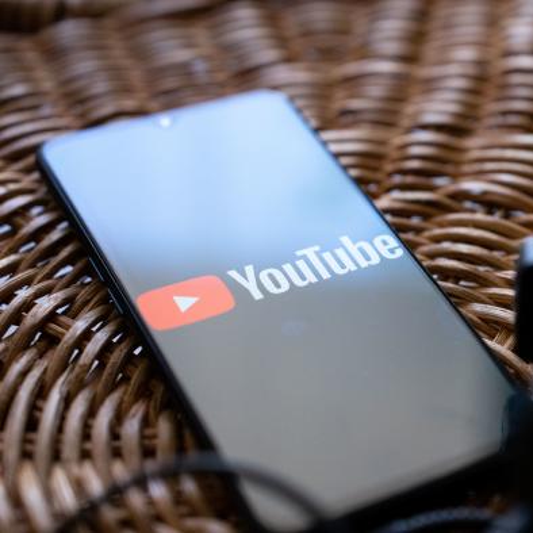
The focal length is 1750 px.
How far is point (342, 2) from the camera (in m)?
0.641
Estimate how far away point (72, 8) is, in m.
0.629
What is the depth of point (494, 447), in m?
0.448
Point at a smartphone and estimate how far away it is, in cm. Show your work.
Position in the image: (282, 302)
Endpoints: (95, 127), (452, 472)
Size in the image = sqrt((452 - 95)**2 + (472 - 127)**2) = 496 px
True size ~ 13.8 cm
Depth = focal length * true size / size in the image = 1750 * 13.8 / 496 = 48.7 cm
